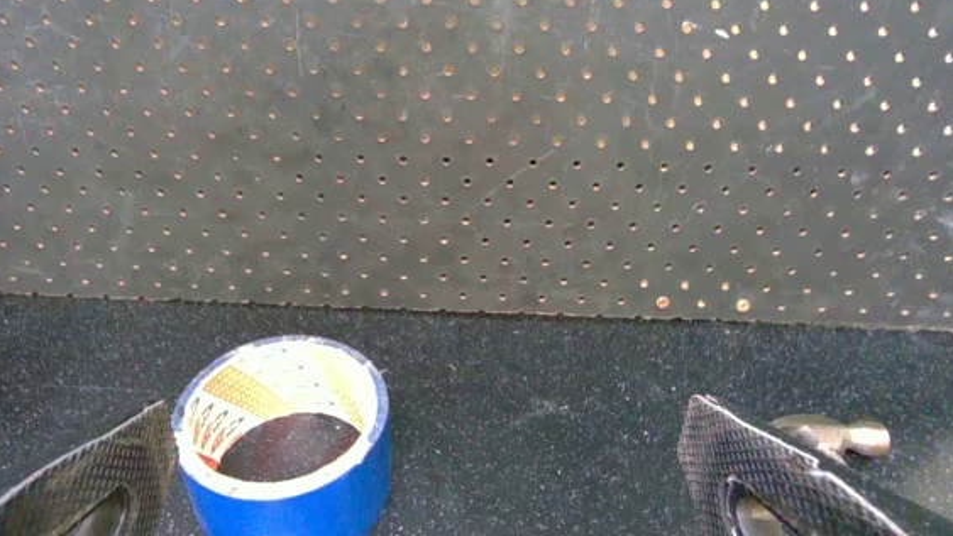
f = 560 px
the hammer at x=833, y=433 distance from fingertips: 26.9 centimeters
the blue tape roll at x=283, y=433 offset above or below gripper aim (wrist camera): down: 14.5 centimeters
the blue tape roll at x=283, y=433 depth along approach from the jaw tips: 12.3 centimeters
